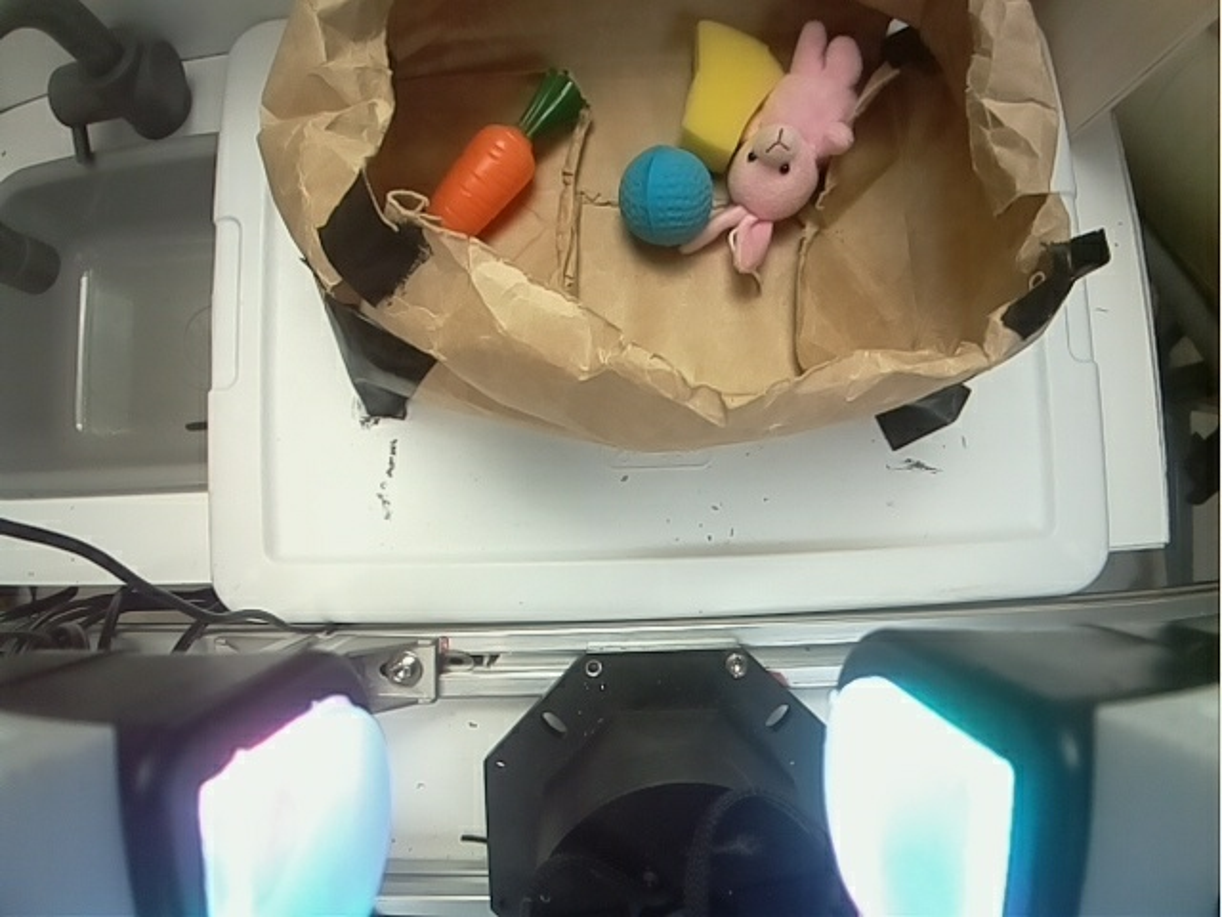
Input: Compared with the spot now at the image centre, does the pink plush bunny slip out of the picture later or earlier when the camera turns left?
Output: earlier
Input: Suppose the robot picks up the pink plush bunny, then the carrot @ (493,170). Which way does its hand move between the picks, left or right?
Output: left
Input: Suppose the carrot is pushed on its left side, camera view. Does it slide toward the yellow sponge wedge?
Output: yes
